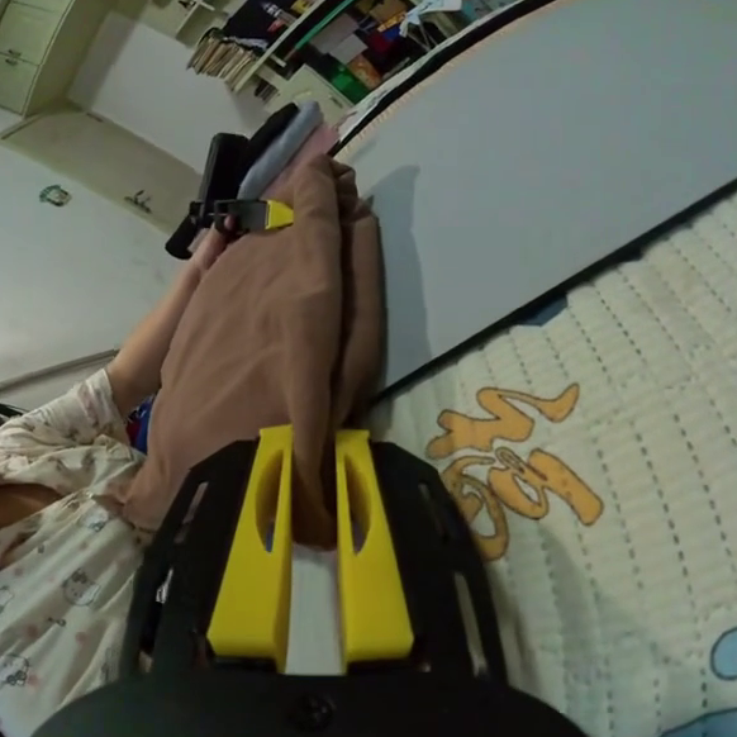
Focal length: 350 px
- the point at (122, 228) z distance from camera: 2.551 metres
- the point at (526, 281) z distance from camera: 0.215 metres
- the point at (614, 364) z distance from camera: 0.158 metres
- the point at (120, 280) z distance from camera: 2.350 metres
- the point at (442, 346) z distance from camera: 0.236 metres
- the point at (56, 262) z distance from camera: 1.939 metres
